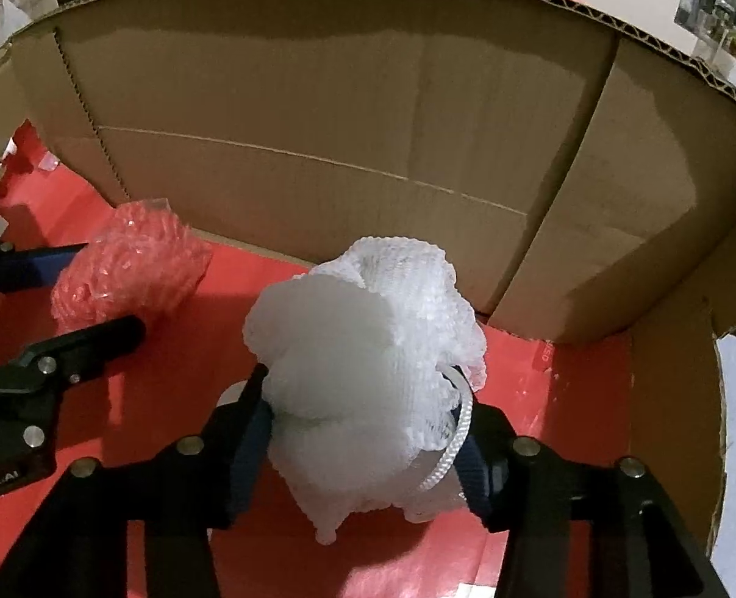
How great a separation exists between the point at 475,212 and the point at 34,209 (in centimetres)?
24.4

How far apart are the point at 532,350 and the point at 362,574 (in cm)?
12.3

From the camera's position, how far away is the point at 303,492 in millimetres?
96

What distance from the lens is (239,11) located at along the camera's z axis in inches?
3.17

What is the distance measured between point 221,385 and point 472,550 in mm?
126

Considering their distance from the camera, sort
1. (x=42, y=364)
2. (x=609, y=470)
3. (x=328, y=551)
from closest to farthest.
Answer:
(x=609, y=470) < (x=42, y=364) < (x=328, y=551)

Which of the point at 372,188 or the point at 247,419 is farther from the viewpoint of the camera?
the point at 372,188

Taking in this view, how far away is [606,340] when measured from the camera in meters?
0.150

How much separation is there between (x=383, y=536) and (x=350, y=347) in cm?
8.8

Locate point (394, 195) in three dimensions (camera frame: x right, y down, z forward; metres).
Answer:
(0.009, -0.036, 0.127)

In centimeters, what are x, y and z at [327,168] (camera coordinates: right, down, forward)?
(-1.4, -4.6, 12.6)

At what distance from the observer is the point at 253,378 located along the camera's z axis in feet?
0.340

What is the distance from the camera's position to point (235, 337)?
0.532ft

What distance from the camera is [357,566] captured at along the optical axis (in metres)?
0.117

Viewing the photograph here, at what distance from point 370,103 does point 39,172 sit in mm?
219

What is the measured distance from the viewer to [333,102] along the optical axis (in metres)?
0.102

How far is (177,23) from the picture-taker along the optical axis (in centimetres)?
8.6

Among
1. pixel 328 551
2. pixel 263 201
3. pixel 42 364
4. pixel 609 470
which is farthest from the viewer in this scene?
pixel 263 201

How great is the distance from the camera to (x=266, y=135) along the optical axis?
12.0 cm

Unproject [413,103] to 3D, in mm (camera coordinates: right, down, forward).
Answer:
(13, -54, 95)

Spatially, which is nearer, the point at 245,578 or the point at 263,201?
the point at 245,578

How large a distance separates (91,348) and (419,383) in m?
0.115
